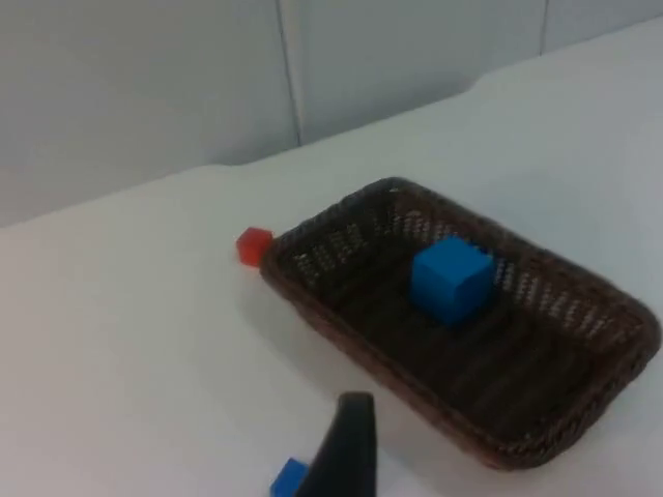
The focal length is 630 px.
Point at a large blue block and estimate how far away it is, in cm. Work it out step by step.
Position in the image: (453, 281)
Edges: (413, 256), (486, 300)
Size in pixels = √((486 - 413)² + (300 - 256)²) = 85 px
Physical size ≈ 7.6 cm
Distance from the camera = focal length · physical size / size in pixels = 630 · 7.6 / 85 = 56.3 cm
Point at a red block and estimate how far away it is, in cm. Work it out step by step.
Position in the image: (253, 245)
Edges: (243, 264), (260, 228)
Size in pixels = √((260 - 243)² + (264 - 228)²) = 40 px
Physical size ≈ 4.1 cm
Distance from the camera = focal length · physical size / size in pixels = 630 · 4.1 / 40 = 64.6 cm
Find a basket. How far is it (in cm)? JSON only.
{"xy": [465, 332], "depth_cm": 54.9}
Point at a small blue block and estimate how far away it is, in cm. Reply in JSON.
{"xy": [289, 480], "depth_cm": 44.2}
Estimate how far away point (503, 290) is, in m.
0.569
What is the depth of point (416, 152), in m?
0.782
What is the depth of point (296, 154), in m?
0.796
